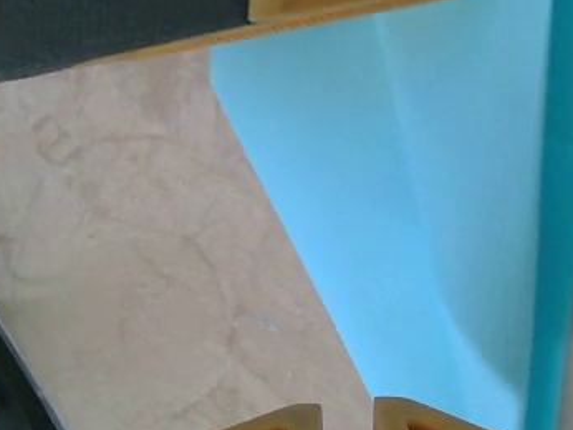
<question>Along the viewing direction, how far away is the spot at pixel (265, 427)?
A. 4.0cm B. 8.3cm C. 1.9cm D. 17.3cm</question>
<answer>B. 8.3cm</answer>
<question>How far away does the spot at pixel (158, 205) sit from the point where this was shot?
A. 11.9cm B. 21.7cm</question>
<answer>B. 21.7cm</answer>
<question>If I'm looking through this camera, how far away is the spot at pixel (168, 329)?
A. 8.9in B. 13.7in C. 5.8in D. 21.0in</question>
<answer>A. 8.9in</answer>
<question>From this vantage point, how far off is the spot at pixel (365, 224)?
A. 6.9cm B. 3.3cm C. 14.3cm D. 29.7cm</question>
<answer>C. 14.3cm</answer>
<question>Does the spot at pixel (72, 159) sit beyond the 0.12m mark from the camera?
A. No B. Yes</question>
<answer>B. Yes</answer>
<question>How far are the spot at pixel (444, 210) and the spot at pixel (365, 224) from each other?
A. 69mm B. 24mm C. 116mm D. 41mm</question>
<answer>B. 24mm</answer>
